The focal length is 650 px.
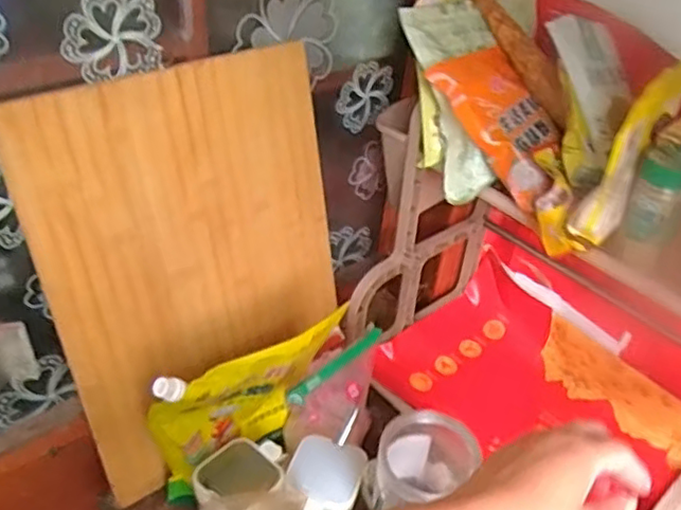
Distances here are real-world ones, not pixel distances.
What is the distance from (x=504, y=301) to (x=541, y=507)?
606 mm

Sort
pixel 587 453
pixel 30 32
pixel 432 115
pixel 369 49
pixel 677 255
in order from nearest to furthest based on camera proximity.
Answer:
pixel 587 453
pixel 30 32
pixel 677 255
pixel 432 115
pixel 369 49

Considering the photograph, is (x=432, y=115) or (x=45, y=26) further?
(x=432, y=115)

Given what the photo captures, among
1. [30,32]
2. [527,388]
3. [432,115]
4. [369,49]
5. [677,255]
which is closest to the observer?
[30,32]

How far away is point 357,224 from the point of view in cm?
93.6

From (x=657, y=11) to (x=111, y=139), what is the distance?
1.884 ft

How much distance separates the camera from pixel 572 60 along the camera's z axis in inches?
22.91

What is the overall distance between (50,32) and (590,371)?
70.8 cm

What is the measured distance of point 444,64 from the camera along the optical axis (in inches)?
24.97

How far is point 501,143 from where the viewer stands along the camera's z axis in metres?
0.612

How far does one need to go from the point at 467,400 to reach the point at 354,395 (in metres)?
0.221

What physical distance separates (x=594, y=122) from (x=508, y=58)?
5.67 inches

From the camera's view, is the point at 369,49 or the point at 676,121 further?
the point at 369,49

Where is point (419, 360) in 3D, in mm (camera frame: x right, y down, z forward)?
(107, 142, 874)

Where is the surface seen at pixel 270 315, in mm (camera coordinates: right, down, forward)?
(-82, 71, 757)

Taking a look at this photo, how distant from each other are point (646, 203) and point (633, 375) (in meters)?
0.311

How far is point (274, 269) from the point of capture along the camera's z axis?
0.735m

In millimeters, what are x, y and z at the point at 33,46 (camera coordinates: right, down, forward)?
(-249, -169, 525)

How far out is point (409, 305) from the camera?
2.883 feet

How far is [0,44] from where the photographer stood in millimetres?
507

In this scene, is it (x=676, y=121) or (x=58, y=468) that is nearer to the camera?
(x=676, y=121)

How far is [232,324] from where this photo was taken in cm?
72.6

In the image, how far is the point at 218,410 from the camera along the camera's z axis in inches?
26.73
